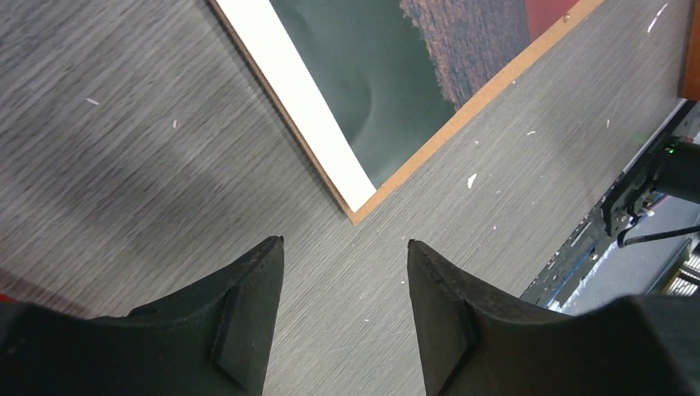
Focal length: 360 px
<question>Looking at the image, how far left or right of the fingertips is the brown backing board near <560, 28>?</question>
<answer>right: 5.3 in</answer>
<question>Along the approach axis only, how far from the fingertips to the brown backing board near <560, 28>?</question>
<answer>approx. 5.7 in</answer>
